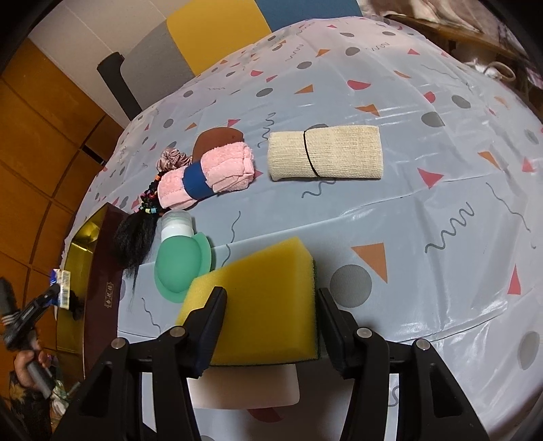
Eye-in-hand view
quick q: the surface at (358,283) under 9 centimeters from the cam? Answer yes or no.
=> No
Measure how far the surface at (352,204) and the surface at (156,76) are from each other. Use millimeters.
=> Roughly 1057 millimeters in a straight line.
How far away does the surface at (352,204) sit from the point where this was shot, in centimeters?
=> Maybe 16.3 centimeters.
